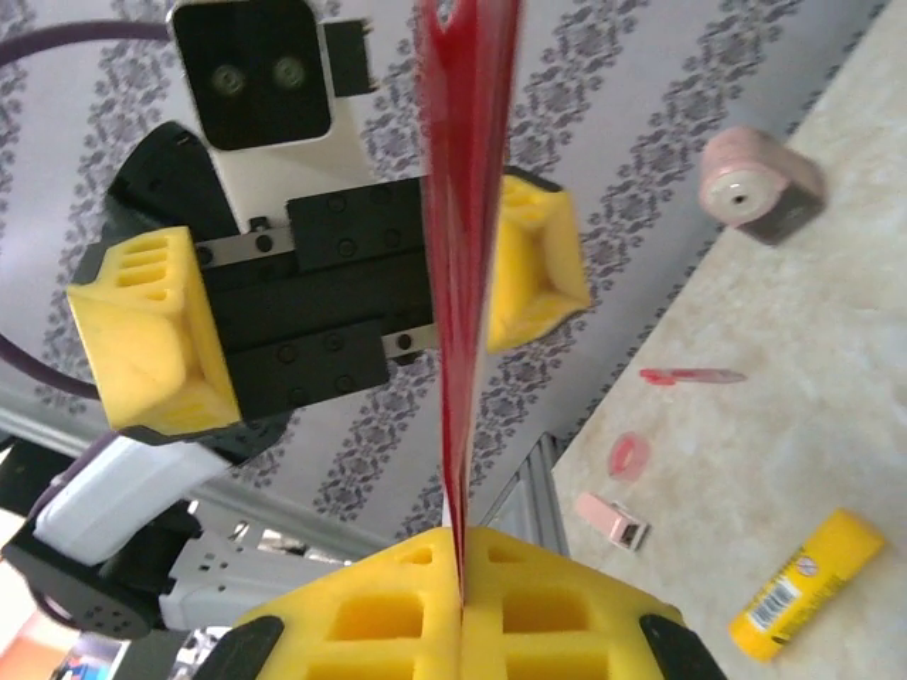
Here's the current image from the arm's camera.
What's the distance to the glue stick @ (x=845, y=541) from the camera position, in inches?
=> About 11.1 inches
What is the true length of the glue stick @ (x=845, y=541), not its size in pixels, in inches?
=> About 3.9 inches
